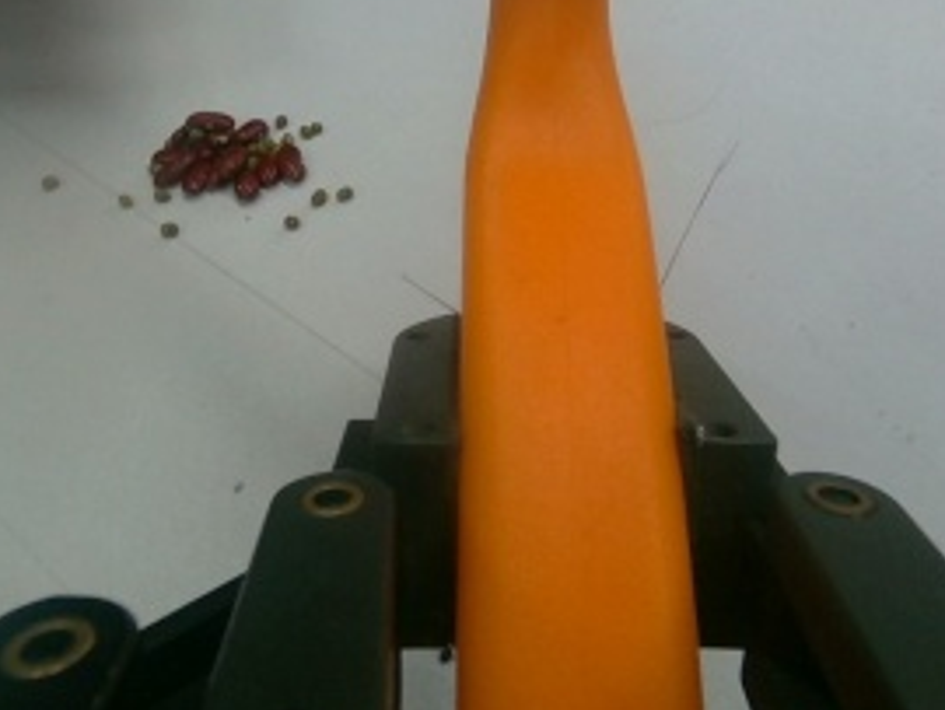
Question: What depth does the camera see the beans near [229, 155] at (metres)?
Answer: 0.261 metres

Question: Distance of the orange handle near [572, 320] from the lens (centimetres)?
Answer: 8.8 centimetres

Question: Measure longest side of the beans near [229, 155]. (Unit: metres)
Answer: 0.051 metres

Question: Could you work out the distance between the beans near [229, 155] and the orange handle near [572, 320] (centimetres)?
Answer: 20.6 centimetres

